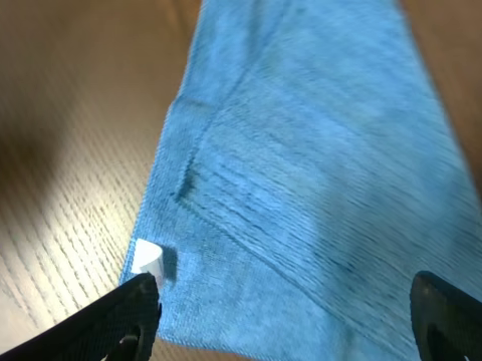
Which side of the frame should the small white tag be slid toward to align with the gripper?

right

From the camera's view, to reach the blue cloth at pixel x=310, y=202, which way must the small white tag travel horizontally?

right

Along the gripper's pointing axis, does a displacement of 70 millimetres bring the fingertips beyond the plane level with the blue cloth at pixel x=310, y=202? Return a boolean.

false

